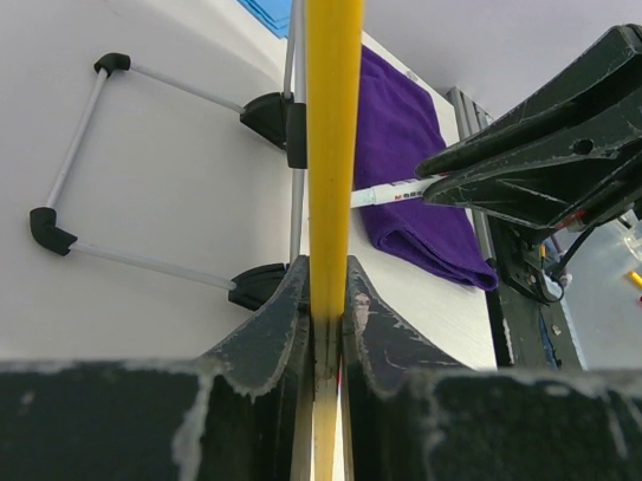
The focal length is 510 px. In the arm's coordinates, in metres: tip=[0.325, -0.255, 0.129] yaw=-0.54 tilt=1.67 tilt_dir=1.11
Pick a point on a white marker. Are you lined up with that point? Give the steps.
White marker: pixel (404, 190)
Spot straight below the gripper: (160, 416)
Offset right in the picture ≈ 0.069 m
Offset up in the picture ≈ 0.102 m
Picture right, in the arm's axes = (cos(yaw), sin(yaw)) = (cos(-0.54), sin(-0.54)) = (0.858, -0.514)
Picture up, in the arm's axes = (-sin(yaw), cos(yaw)) = (0.514, 0.858)
Move = offset right * picture right + offset up * picture up = 0.069 * (0.858, -0.514) + 0.102 * (0.514, 0.858) = (0.112, 0.052) m
New position = tip + move = (0.325, -0.255) + (0.112, 0.052) = (0.437, -0.203) m
Distance to move = sqrt(0.112^2 + 0.052^2) = 0.123 m
Lined up (within 0.02 m)? 0.123 >= 0.02, so no
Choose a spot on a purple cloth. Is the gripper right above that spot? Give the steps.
Purple cloth: pixel (419, 232)
Spot straight below the gripper: (160, 416)
Offset right in the picture ≈ 0.169 m
Offset up in the picture ≈ 0.190 m
Picture right, in the arm's axes = (cos(yaw), sin(yaw)) = (cos(-0.54), sin(-0.54)) = (0.858, -0.514)
Picture up, in the arm's axes = (-sin(yaw), cos(yaw)) = (0.514, 0.858)
Move = offset right * picture right + offset up * picture up = 0.169 * (0.858, -0.514) + 0.190 * (0.514, 0.858) = (0.243, 0.076) m
New position = tip + move = (0.325, -0.255) + (0.243, 0.076) = (0.568, -0.179) m
Distance to move = sqrt(0.243^2 + 0.076^2) = 0.255 m
Lined up (within 0.02 m)? 0.255 >= 0.02, so no
